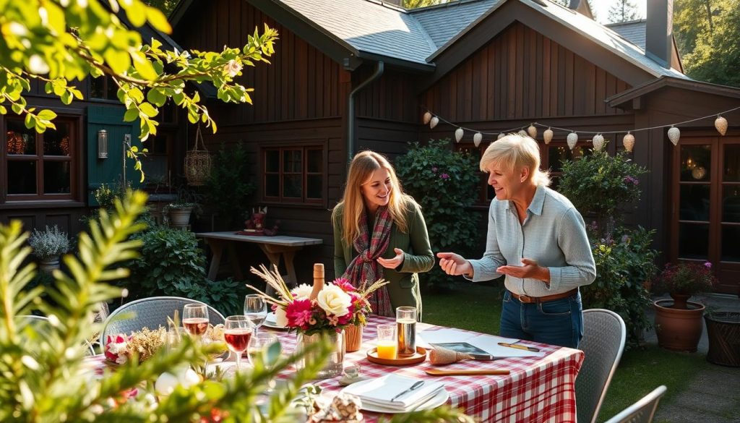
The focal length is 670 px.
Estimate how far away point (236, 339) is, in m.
2.287
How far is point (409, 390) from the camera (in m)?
2.131
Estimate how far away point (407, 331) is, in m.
2.629
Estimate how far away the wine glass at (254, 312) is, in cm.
271.7
